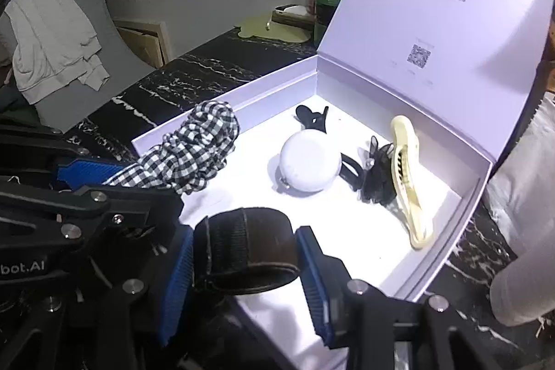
Input: For the black-and-white checked scrunchie at [195, 146] and the open lilac box at [470, 204], whose distance to the camera is larger?
(a) the black-and-white checked scrunchie (b) the open lilac box
Output: b
Input: What is the distance between the cream hair clip at [411, 180] and the black-and-white checked scrunchie at [195, 146], measured point to point?
(a) 352 millimetres (b) 172 millimetres
Output: b
Input: Estimate the distance from the camera to the cream hair clip at [411, 180].
(a) 401 millimetres (b) 200 millimetres (c) 99 millimetres
Output: b
Input: For this image, determine the depth of the white round case at [310, 161].
(a) 219 millimetres (b) 313 millimetres
Output: a
Input: What would you say the width of the white round case at [310, 161] is?
(a) 400 millimetres (b) 101 millimetres (c) 51 millimetres (d) 201 millimetres
Output: c
Input: Where along the depth axis is the white garment at [51, 38], counting from the camera?
(a) 1102 millimetres (b) 700 millimetres
Output: b
